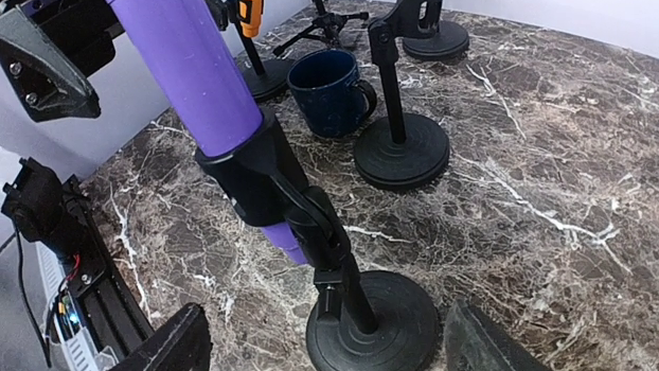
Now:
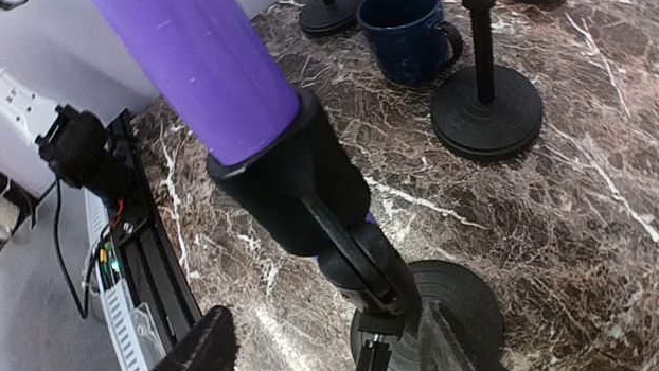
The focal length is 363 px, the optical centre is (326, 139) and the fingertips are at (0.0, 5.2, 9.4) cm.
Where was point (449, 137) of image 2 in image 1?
[371, 173]
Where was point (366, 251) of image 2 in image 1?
[315, 202]
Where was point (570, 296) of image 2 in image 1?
[493, 283]
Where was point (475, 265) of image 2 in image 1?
[405, 271]
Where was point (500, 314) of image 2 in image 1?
[434, 307]
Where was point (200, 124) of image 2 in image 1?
[202, 127]
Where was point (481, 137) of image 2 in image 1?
[398, 170]
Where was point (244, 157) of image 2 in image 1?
[231, 148]
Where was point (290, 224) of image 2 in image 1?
[258, 197]
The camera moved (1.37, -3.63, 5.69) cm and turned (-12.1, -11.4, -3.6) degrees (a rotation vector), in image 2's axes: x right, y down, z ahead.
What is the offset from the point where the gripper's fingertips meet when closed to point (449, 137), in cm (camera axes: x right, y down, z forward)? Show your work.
Same point in image 1: (371, 173)
Lens distortion: small
Without the rotation = (371, 173) rotated by (12.1, 11.4, 3.6) degrees = (448, 101)
Shift in y = 101 − 137 = -36 px
Pixels from centre = 101 − 139 = -38 px
Depth = (focal length × move down − pixels from centre × move ahead) / shift = (363 × (-3.63) − (-38) × 5.69) / (-36) = (-1317.69 − (-216.22)) / (-36) = -1101.47 / (-36) = 30.6 cm
Right of the camera ≈ 10.8 cm
Down from the camera ≈ -0.2 cm
Offset = (right, down, depth) − fingertips = (10.8, -0.2, 30.6) − (0.0, 5.2, 9.4) = (10.8, -5.4, 21.2) cm
Between the fingers? no
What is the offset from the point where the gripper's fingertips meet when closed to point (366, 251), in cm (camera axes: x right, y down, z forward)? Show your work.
Same point in image 1: (315, 202)
Lens distortion: small
Without the rotation = (315, 202) rotated by (12.1, 11.4, 3.6) degrees = (386, 126)
Shift in y = 126 − 251 = -125 px
Pixels from centre = 126 − 139 = -13 px
Depth = (focal length × move down − pixels from centre × move ahead) / shift = (363 × (-3.63) − (-13) × 5.69) / (-125) = (-1317.69 − (-73.97)) / (-125) = -1243.72 / (-125) = 9.9 cm
Right of the camera = (x − centre x) × depth / focal length = (366 − 326) × 9.9 / 363 = 1.1 cm
Down from the camera = (y − centre y) × depth / focal length = (251 − 139) × 9.9 / 363 = 3.1 cm
Offset = (right, down, depth) − fingertips = (1.1, 3.1, 9.9) − (0.0, 5.2, 9.4) = (1.1, -2.1, 0.5) cm
Between the fingers? maybe
